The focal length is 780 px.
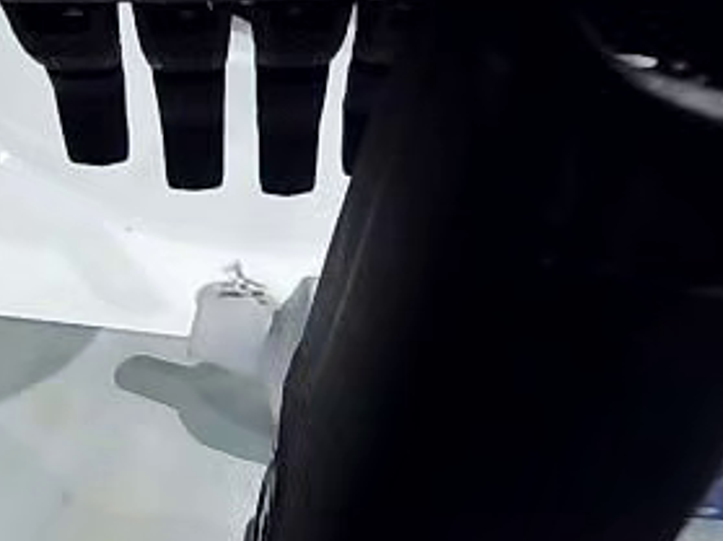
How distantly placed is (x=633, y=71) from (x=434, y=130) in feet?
0.034

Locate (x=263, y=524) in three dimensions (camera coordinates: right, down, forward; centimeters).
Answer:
(-0.9, 2.4, 7.5)

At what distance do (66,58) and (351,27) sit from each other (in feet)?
0.143

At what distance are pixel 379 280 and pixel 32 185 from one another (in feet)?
1.538

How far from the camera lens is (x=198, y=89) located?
0.133 m

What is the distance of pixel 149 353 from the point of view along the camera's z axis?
0.197 metres

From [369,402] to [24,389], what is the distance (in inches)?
5.71

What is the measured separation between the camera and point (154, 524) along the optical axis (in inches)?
6.08

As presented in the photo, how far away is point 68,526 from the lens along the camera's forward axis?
0.148 metres

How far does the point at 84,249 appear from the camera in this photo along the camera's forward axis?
465mm

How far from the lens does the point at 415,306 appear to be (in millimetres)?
47

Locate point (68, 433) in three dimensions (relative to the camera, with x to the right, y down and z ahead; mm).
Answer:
(-63, 35, 167)

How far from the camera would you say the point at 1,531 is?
143mm

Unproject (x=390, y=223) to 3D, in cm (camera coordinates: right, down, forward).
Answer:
(0.2, -0.3, 4.7)

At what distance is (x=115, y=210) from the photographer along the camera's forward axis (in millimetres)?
495

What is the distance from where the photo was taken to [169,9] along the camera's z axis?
113mm

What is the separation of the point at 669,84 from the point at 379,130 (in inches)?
0.65
